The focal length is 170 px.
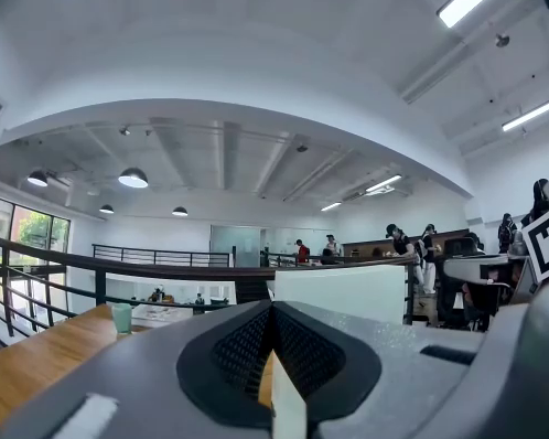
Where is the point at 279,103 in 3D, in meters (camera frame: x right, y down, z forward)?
(0.042, -0.963, 1.211)

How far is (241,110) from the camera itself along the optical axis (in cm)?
115.6

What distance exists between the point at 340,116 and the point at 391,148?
0.715m

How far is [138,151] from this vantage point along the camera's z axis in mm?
3569

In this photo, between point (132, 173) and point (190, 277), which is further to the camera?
point (132, 173)

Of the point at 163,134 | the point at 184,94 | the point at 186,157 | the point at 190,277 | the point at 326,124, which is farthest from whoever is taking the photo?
the point at 186,157

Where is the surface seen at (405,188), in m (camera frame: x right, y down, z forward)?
(4.339, -1.051, 4.658)

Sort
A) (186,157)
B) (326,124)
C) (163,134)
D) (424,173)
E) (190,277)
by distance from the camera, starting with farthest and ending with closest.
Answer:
(186,157)
(163,134)
(424,173)
(326,124)
(190,277)

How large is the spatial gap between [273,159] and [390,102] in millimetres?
3193

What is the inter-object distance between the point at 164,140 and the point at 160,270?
3943 millimetres

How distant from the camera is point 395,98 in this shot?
76.76 inches

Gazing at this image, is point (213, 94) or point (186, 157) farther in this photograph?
point (186, 157)

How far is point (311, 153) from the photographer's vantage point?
4.216 m

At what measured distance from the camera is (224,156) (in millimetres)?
4372

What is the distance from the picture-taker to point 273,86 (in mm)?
1240

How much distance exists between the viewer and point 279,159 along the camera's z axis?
447.4 centimetres

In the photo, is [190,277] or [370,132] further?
[370,132]

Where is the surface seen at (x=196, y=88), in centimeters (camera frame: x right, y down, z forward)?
(-60.3, -102.2, 102.8)

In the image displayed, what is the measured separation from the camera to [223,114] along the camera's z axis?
1173mm

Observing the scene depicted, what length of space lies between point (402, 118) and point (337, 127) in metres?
1.537

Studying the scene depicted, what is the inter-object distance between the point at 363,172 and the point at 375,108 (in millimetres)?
3572

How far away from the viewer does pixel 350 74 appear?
168.0 centimetres

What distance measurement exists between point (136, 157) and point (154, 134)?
4.600 ft
